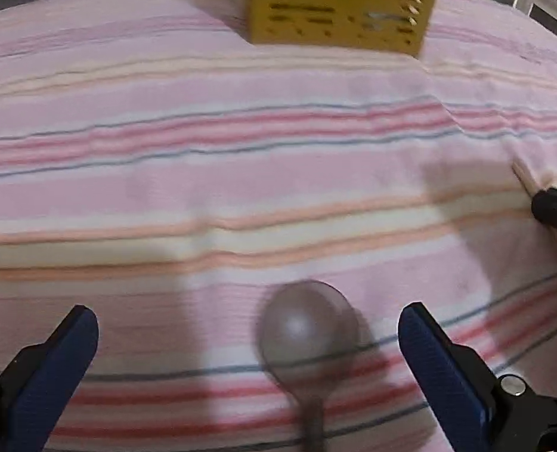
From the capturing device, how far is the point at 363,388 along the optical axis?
12.1 centimetres

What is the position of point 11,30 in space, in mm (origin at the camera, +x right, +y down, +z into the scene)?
(-254, -186, 247)

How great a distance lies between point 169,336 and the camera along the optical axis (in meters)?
0.124

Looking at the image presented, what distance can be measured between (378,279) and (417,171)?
72 mm

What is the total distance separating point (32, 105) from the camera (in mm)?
188

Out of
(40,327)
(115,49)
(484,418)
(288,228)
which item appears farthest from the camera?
(115,49)

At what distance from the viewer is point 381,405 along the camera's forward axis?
0.386ft

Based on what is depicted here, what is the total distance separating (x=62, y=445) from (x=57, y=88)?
0.210 meters

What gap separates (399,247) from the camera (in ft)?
0.520

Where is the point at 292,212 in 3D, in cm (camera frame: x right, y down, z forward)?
(0.6, -0.6, 16.4)

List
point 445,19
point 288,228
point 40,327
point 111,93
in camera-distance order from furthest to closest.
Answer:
point 445,19 → point 111,93 → point 288,228 → point 40,327

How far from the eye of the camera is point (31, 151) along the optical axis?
166 mm

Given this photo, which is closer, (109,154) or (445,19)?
(109,154)

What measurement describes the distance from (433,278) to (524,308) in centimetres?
5.4

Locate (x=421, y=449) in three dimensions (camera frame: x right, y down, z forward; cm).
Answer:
(5.3, 8.1, 10.9)

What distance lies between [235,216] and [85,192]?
2.85 inches

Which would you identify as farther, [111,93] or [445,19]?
[445,19]

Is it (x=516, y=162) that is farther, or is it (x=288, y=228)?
(x=516, y=162)

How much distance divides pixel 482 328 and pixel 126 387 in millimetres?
143

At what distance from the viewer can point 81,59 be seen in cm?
22.0

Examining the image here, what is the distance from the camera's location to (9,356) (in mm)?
106

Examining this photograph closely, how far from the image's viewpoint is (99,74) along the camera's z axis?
0.690 ft

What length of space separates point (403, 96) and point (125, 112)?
177 millimetres
